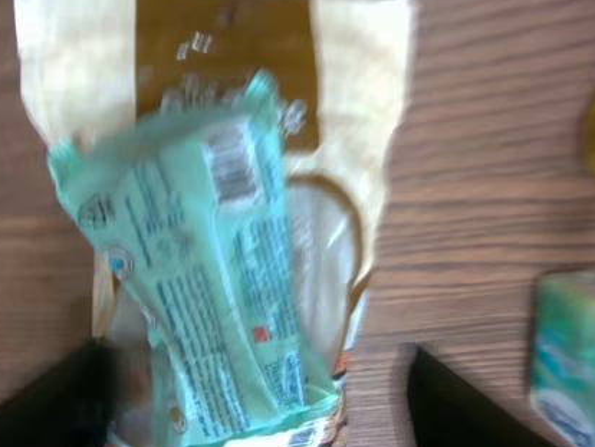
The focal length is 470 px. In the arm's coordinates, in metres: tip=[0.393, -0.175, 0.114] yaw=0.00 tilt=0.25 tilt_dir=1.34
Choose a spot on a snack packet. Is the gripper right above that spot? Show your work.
Snack packet: at (134, 51)
Going straight down, the gripper lands at: (243, 258)
Error right in the image ~ -0.040 m
Error up in the image ~ 0.070 m
Image right, in the arm's axes = (cos(yaw), sin(yaw)) = (cos(0.00), sin(0.00)) = (1.000, 0.000)
Image up, in the arm's axes = (-sin(yaw), cos(yaw)) = (0.000, 1.000)
Move = error right * image right + error up * image up = -0.040 * (1.000, 0.000) + 0.070 * (0.000, 1.000) = (-0.040, 0.070) m
New position = tip + move = (0.393, -0.175) + (-0.040, 0.070) = (0.353, -0.105) m
Distance to move = sqrt((-0.040)**2 + 0.070**2) = 0.081 m
Lined up (within 0.02 m)? 0.081 >= 0.02, so no
